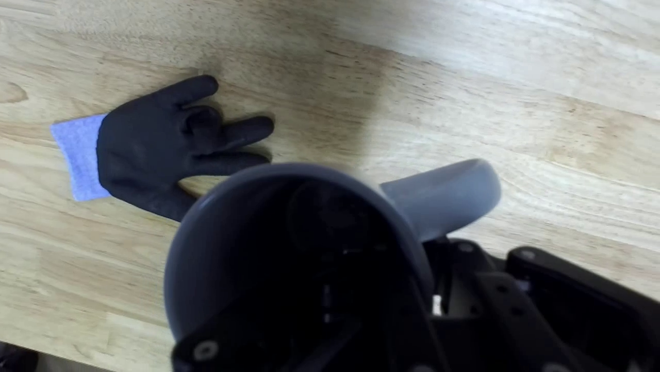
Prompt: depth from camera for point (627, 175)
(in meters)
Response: I'd estimate 0.310 meters.

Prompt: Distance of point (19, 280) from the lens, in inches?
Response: Its depth is about 15.1 inches.

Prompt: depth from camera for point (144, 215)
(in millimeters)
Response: It's roughly 352 millimeters from the lens.

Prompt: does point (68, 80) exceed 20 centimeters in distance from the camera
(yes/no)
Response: yes

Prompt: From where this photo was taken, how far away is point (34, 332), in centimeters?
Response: Approximately 39.8 centimeters.

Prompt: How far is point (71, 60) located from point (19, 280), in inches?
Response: I'd say 9.1 inches.

